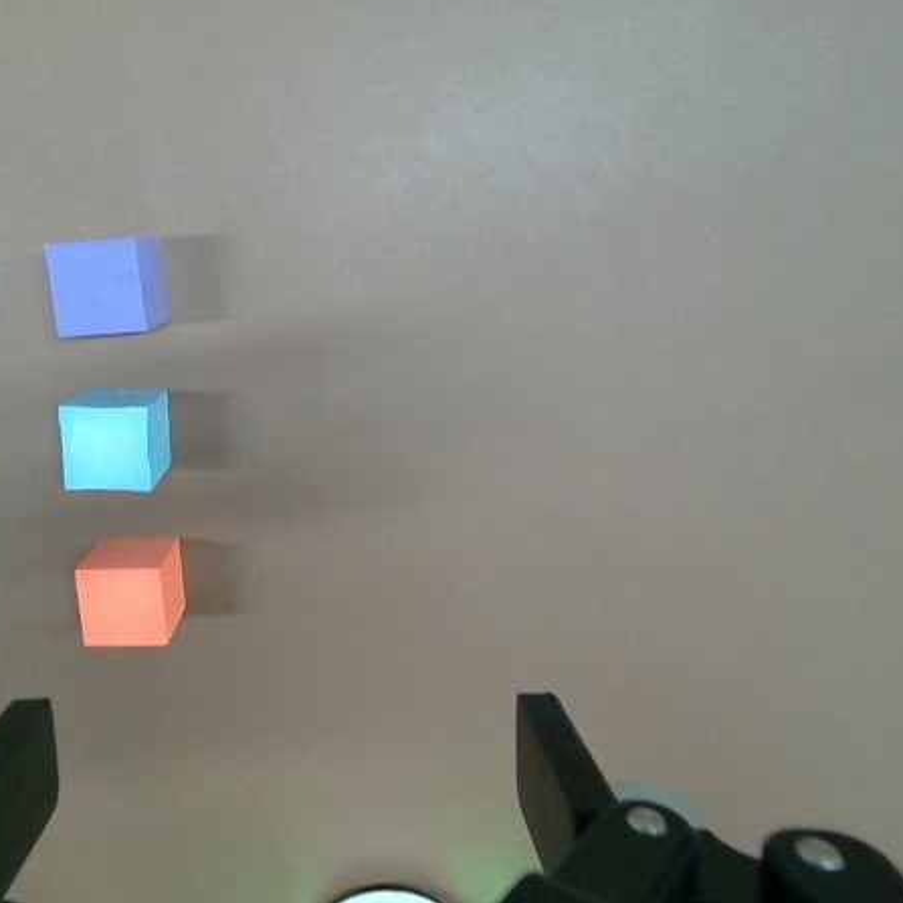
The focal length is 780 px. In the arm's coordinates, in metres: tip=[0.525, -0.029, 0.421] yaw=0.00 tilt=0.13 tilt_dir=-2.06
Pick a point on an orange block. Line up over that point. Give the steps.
Orange block: at (128, 576)
Going straight down, the gripper lands at: (352, 373)
Offset right in the image ≈ -0.159 m
Offset up in the image ≈ -0.135 m
Image right, in the arm's axes = (cos(yaw), sin(yaw)) = (cos(0.00), sin(0.00)) = (1.000, 0.000)
Image up, in the arm's axes = (-sin(yaw), cos(yaw)) = (0.000, 1.000)
Move = offset right × image right + offset up × image up = -0.159 × (1.000, 0.000) + (-0.135) × (0.000, 1.000) = (-0.159, -0.135) m
New position = tip + move = (0.525, -0.029) + (-0.159, -0.135) = (0.366, -0.164) m
Distance to move = √((-0.159)² + (-0.135)²) = 0.209 m
Lined up already (within 0.02 m)? 0.209 ≥ 0.02, so no
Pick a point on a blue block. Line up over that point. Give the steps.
Blue block: at (116, 431)
Going straight down, the gripper lands at: (352, 373)
Offset right in the image ≈ -0.157 m
Offset up in the image ≈ -0.027 m
Image right, in the arm's axes = (cos(yaw), sin(yaw)) = (cos(0.00), sin(0.00)) = (1.000, 0.000)
Image up, in the arm's axes = (-sin(yaw), cos(yaw)) = (0.000, 1.000)
Move = offset right × image right + offset up × image up = -0.157 × (1.000, 0.000) + (-0.027) × (0.000, 1.000) = (-0.157, -0.027) m
New position = tip + move = (0.525, -0.029) + (-0.157, -0.027) = (0.368, -0.056) m
Distance to move = √((-0.157)² + (-0.027)²) = 0.159 m
Lined up already (within 0.02 m)? 0.159 ≥ 0.02, so no
